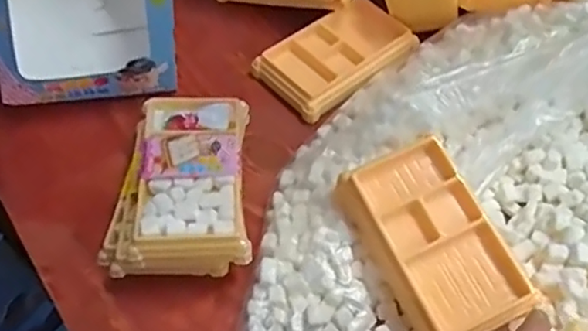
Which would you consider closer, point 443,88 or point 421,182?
point 421,182

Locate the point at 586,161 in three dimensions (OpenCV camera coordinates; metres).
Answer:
(0.233, -0.003, 0.476)

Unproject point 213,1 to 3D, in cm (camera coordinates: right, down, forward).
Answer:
(-8.2, -16.8, 62.8)

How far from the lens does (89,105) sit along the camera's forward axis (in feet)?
1.752

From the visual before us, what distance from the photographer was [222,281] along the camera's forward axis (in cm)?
43.8

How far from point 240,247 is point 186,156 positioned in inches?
3.14

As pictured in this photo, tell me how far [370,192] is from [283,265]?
8.0cm

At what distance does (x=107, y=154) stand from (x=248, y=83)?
0.142 m

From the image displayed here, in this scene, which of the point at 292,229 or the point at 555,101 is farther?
the point at 555,101

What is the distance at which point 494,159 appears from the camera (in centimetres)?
46.4

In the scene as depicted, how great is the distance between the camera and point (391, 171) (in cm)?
42.8

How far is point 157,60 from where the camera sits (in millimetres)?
511

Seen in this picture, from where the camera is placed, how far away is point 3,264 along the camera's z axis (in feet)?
1.957

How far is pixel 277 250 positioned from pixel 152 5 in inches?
8.14

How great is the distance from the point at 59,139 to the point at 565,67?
418mm

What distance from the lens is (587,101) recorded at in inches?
19.88

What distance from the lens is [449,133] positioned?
0.495m

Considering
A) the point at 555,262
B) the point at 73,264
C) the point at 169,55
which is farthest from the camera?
the point at 169,55

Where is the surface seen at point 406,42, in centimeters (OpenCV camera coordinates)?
(10.6, -11.5, 57.0)

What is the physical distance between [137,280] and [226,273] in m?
0.065

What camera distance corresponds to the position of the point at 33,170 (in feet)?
1.624

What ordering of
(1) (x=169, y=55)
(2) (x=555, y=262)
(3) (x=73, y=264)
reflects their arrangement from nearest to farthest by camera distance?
(2) (x=555, y=262)
(3) (x=73, y=264)
(1) (x=169, y=55)
